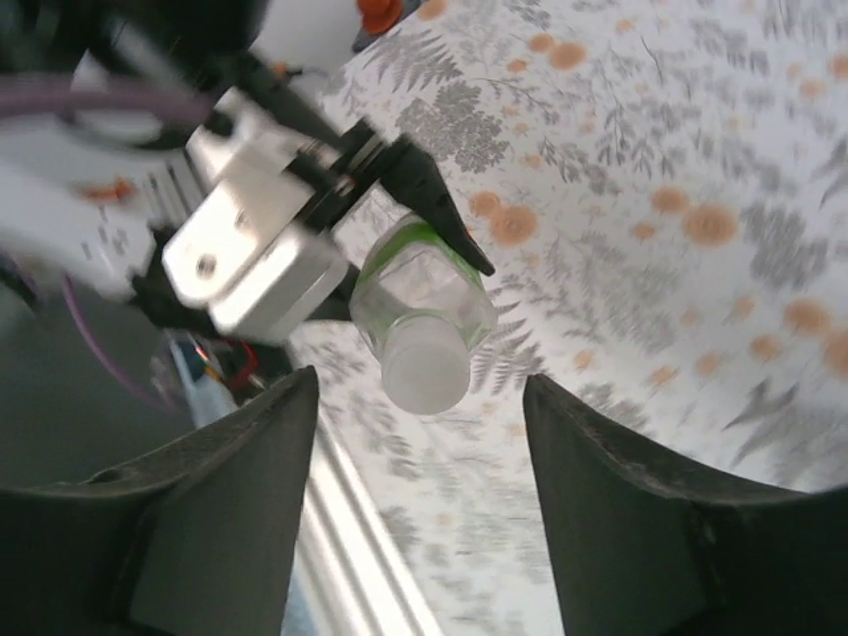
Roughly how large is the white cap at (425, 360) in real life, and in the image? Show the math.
True size ≈ 3.6 cm
Opposite edges: (425, 316), (425, 414)
Size in the image = 414 − 316 = 98 px
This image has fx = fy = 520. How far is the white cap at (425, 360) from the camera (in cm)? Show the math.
Distance from the camera = focal length × true size ÷ size in the image = 520 × 3.6 ÷ 98 = 19.1 cm
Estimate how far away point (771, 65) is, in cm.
49.0
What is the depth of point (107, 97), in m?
0.119
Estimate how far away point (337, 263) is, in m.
0.165
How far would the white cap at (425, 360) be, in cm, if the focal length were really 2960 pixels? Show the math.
Distance from the camera = focal length × true size ÷ size in the image = 2960 × 3.6 ÷ 98 = 108.7 cm
